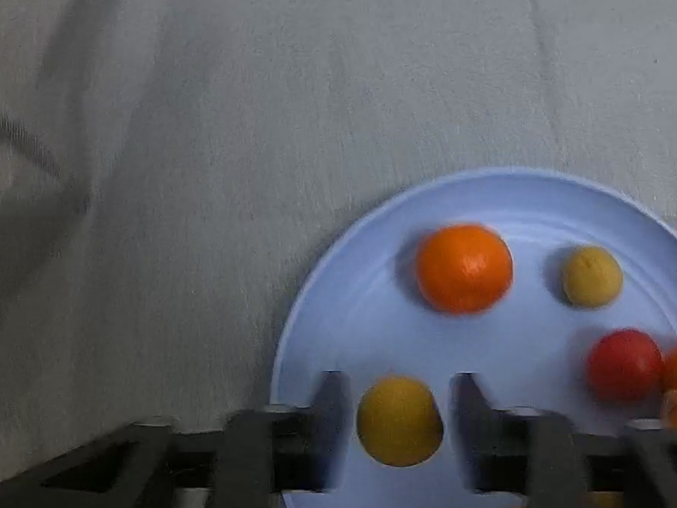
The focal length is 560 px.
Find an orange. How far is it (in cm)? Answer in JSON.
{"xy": [464, 268], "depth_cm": 20.3}
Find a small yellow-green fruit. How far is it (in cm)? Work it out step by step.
Position in the image: (592, 276)
Edge pixels: (592, 246), (592, 308)
Span in pixels = 308 - 246 = 62 px
Physical span ≈ 2.6 cm
Depth = focal length * physical span / span in pixels = 560 * 2.6 / 62 = 23.5 cm
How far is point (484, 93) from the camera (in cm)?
27.7
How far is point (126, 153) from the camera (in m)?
0.256
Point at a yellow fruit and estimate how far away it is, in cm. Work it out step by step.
Position in the image: (398, 421)
Edge pixels: (383, 378), (412, 466)
Span in pixels = sqrt((412 - 383)^2 + (466 - 378)^2) = 93 px
Physical span ≈ 2.3 cm
Depth = focal length * physical span / span in pixels = 560 * 2.3 / 93 = 13.8 cm
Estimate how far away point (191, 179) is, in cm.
25.1
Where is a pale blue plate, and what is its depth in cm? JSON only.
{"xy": [344, 289], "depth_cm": 21.3}
